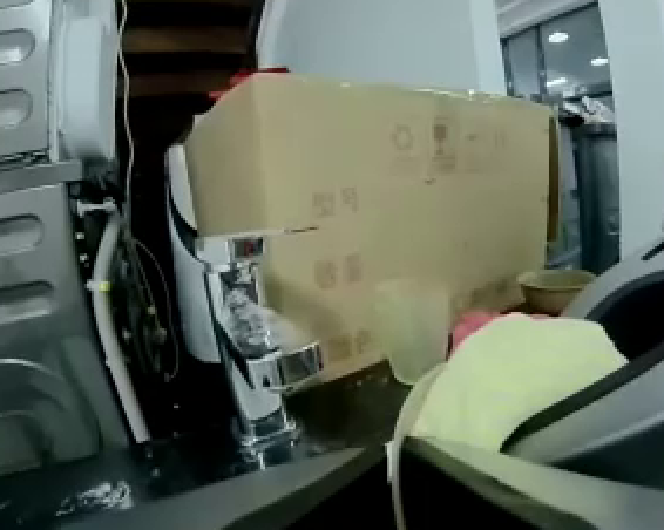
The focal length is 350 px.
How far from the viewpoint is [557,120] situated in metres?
0.530

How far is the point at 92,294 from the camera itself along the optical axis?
1.619 feet

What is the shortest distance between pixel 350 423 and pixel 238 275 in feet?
0.517

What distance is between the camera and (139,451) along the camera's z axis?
0.280 metres

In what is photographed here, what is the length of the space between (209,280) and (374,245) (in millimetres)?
196

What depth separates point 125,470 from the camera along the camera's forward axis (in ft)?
0.839

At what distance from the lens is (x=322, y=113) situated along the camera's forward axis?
0.343 meters

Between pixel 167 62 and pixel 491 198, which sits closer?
pixel 491 198

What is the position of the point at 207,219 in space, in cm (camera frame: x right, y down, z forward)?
(-19.9, -7.2, 56.4)

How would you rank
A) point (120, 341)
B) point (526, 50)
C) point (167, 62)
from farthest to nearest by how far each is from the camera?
1. point (526, 50)
2. point (167, 62)
3. point (120, 341)

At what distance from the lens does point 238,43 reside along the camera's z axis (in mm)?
1628

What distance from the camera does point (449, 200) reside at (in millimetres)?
440

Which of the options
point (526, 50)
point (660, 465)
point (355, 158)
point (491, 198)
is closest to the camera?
point (660, 465)

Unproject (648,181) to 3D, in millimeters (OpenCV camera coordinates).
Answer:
(1158, -317, 979)

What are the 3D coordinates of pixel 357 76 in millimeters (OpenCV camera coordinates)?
(71, -642, 1122)

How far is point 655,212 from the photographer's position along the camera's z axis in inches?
38.46

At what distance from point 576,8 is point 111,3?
4.926m

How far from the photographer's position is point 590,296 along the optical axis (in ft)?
0.396

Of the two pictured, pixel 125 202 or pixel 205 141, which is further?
pixel 125 202

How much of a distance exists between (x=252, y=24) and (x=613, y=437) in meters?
2.011

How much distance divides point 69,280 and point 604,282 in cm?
59.8

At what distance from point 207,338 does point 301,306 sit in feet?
3.155

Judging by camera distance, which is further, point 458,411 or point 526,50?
point 526,50
